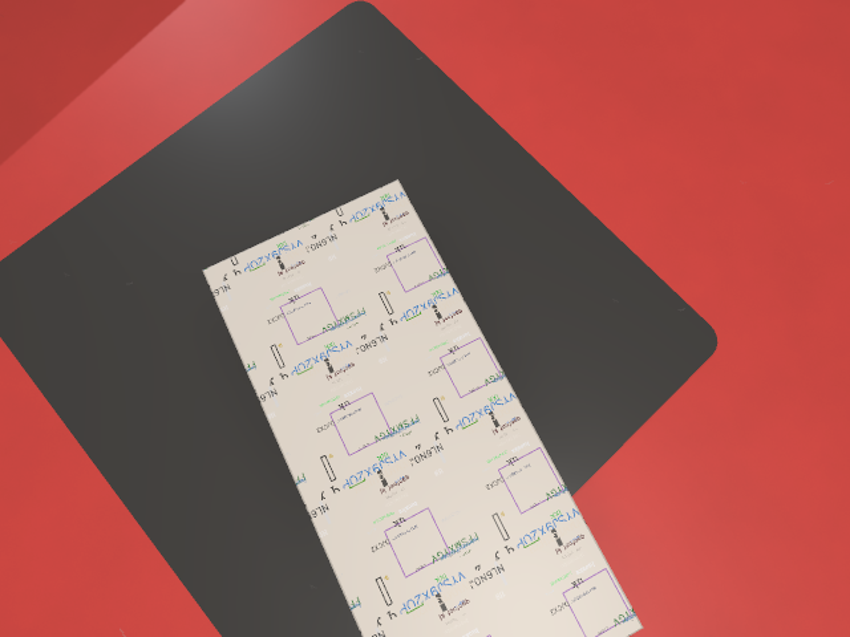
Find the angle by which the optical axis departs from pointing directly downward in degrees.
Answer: 13 deg
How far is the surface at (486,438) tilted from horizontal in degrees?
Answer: 0 deg
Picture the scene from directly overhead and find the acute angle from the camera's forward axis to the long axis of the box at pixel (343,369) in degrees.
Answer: 27 deg
